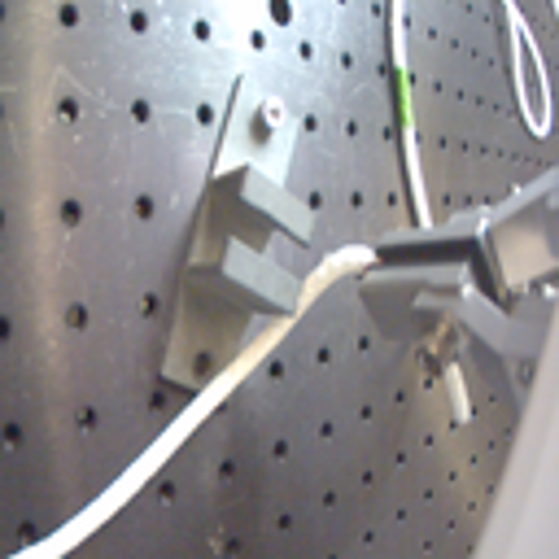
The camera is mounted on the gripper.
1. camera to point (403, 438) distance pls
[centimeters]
Point (403, 438) appears at a camera distance of 22 centimeters.
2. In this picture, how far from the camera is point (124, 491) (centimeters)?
From the lens, point (124, 491) is about 13 centimeters away.
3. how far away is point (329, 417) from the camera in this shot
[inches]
The estimated depth of point (329, 417) from the camera is 7 inches.
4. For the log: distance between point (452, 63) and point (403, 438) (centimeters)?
From point (452, 63) to point (403, 438) it is 16 centimeters.
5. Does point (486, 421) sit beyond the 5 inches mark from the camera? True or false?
true
